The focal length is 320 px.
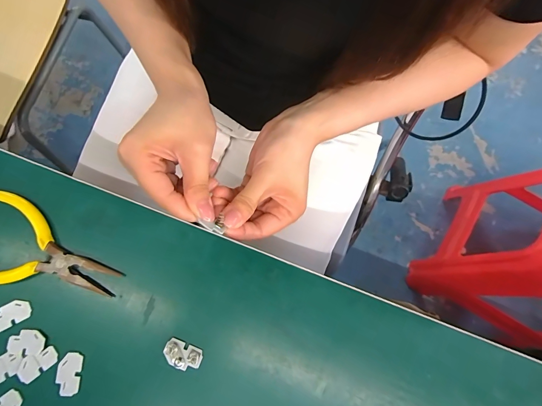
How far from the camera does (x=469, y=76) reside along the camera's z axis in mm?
326

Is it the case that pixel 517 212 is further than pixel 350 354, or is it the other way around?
pixel 517 212

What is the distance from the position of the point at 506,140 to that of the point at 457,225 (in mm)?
480

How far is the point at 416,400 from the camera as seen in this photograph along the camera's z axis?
226mm

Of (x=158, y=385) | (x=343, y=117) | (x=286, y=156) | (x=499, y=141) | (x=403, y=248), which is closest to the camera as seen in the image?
(x=158, y=385)

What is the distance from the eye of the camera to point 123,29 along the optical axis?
28.8 centimetres

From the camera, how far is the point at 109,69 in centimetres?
108.8

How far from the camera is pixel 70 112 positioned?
41.28 inches

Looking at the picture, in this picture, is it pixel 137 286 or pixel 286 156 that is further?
pixel 286 156

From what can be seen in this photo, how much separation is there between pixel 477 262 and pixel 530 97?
84.2cm

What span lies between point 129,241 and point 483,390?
27.4 cm

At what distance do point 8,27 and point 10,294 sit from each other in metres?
0.814

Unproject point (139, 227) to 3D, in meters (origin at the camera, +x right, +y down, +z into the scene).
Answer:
(-0.103, 0.019, 0.239)

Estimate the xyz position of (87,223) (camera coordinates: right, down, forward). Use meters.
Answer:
(-0.142, 0.015, 0.233)

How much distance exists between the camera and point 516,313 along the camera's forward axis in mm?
982

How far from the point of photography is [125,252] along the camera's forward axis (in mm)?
234

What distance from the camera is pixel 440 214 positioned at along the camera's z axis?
1.032 metres

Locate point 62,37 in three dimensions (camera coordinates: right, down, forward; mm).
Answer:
(-437, -348, 625)

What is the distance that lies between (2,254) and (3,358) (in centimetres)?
7.4

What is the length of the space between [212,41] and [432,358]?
0.330 metres

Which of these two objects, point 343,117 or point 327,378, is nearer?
point 327,378

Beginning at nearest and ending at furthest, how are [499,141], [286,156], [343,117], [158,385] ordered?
[158,385]
[286,156]
[343,117]
[499,141]

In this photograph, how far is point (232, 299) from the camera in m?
0.233
